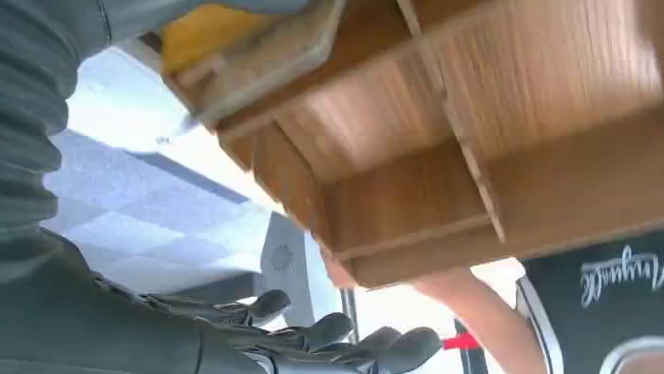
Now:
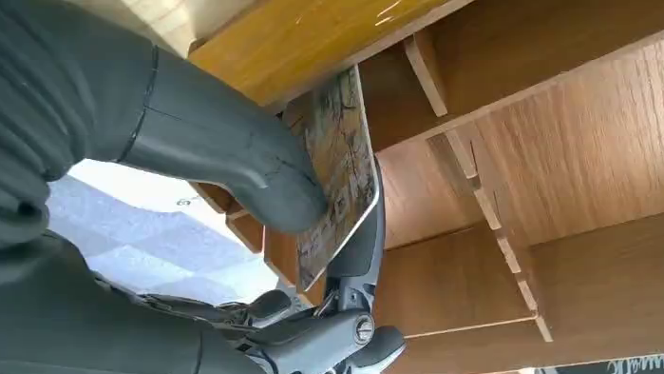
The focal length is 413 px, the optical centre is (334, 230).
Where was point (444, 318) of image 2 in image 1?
[416, 228]
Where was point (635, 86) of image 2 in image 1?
[567, 9]
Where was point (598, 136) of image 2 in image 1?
[539, 57]
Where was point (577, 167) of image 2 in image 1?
[523, 87]
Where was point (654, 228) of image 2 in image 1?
[591, 137]
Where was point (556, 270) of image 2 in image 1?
[511, 181]
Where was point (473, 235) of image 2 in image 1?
[438, 150]
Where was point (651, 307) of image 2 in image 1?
[587, 204]
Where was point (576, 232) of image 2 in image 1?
[527, 146]
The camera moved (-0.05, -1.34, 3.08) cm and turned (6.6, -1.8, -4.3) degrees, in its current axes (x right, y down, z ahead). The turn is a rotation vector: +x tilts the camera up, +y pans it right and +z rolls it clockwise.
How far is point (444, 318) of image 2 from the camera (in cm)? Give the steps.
Match in image 1: (416, 228)
Lens distortion: small
Corrected for the turn = (416, 228) rotated by (-6.6, 1.8, 4.3) degrees = (428, 283)
Parallax in y = 283 - 318 = -35 px
Pixels from centre = 283 - 230 = 53 px
Depth = (focal length * move down - pixels from centre * move ahead) / parallax = (413 * (-1.34) - 53 * 3.08) / (-35) = (-553.42 - 163.24) / (-35) = -716.66 / (-35) = 20.5 cm
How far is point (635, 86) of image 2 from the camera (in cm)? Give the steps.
Match in image 1: (567, 9)
Lens distortion: small
Corrected for the turn = (567, 9) rotated by (-6.6, 1.8, 4.3) degrees = (586, 81)
Parallax in x = 586 - 635 = -49 px
Pixels from centre = 586 - 334 = 252 px
Depth = (focal length * move right - pixels from centre * move ahead) / parallax = (413 * (-0.05) - 252 * 3.08) / (-49) = (-20.65 - 776.16) / (-49) = -796.81 / (-49) = 16.3 cm
